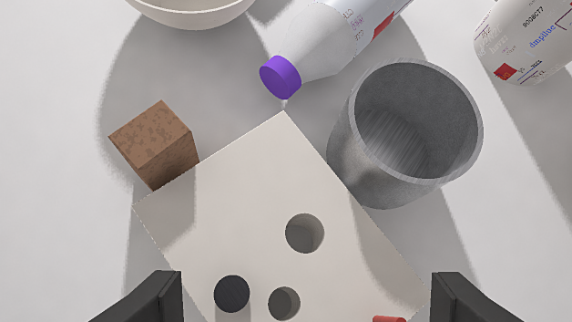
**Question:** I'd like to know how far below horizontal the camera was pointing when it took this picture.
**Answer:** approx. 69 degrees

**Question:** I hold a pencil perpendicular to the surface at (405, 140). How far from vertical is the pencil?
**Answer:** approx. 0 degrees

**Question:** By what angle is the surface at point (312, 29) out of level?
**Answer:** approx. 25 degrees

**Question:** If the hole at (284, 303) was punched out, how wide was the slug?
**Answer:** approx. 18 millimetres

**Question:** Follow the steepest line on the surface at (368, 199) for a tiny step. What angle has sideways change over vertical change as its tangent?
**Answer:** approx. 2 degrees

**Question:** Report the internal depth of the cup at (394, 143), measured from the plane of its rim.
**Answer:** approx. 62 millimetres

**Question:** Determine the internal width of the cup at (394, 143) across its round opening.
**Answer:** approx. 79 millimetres

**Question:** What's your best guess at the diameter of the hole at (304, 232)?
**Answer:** approx. 24 millimetres

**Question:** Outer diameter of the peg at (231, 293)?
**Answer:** approx. 19 millimetres

